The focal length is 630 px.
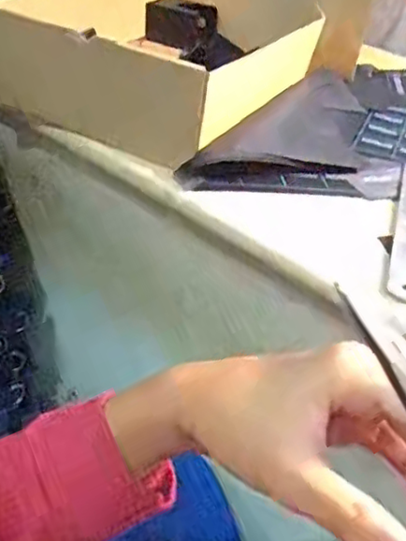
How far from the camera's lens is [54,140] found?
0.641m

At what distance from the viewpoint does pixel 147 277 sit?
0.708 meters

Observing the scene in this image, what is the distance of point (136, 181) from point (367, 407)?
386 millimetres

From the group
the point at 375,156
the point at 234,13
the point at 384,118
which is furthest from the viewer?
the point at 234,13

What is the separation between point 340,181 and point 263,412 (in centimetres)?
35.6

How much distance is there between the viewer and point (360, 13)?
3.133ft

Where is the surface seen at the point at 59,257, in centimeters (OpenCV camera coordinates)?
(-17.3, -1.5, 75.8)

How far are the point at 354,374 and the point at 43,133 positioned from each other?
47.2 centimetres

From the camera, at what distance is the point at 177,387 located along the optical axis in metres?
0.294

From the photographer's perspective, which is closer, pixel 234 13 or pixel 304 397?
pixel 304 397

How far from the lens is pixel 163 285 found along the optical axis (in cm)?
70.9

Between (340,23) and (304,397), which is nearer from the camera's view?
(304,397)

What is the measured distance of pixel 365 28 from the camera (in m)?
0.983

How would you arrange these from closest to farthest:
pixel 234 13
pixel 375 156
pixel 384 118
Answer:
pixel 375 156
pixel 384 118
pixel 234 13

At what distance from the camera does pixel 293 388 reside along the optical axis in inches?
10.83

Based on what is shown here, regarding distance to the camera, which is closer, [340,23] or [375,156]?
[375,156]

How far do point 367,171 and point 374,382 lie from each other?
38.8 cm

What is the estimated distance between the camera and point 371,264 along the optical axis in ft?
1.608

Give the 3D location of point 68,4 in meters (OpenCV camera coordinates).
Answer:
(-0.159, -0.314, 0.716)

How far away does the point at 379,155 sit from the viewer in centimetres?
64.5

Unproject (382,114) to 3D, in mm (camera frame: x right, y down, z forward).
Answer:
(206, -180, 725)

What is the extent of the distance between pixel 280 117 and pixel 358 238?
6.90 inches

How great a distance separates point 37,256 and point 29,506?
18.67 inches
